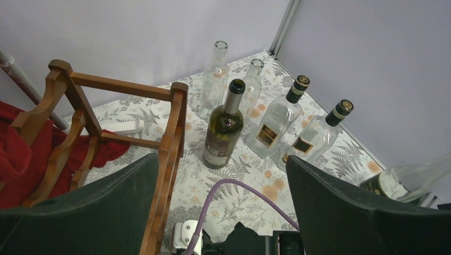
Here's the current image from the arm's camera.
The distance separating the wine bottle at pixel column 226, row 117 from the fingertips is 12.1in.
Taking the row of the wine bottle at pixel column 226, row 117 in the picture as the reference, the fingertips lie below it.
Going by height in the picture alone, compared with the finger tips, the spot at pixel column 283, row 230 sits lower.
